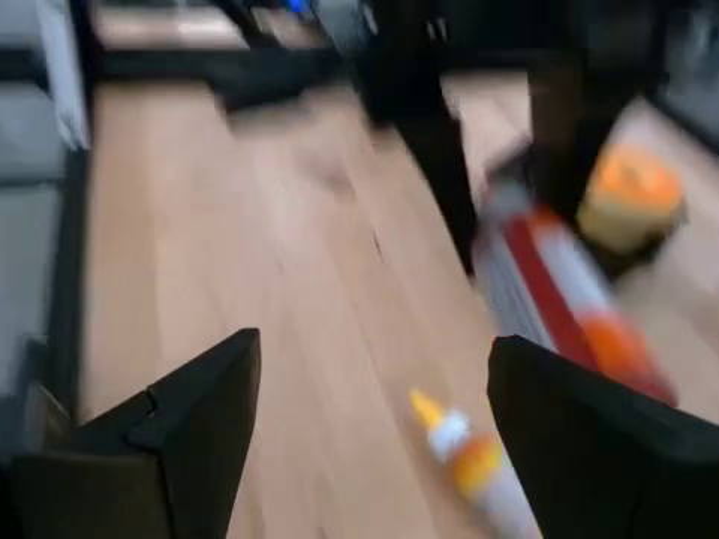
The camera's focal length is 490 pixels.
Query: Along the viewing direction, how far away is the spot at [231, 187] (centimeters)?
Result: Somewhere near 44.5 cm.
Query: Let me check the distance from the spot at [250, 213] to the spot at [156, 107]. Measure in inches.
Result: 7.7 in
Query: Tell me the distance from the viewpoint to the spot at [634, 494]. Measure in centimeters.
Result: Around 6.3 cm.
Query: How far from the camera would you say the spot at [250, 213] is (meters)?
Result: Its depth is about 0.427 m.
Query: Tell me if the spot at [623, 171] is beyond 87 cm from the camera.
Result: No.
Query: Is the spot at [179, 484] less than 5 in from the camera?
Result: Yes.
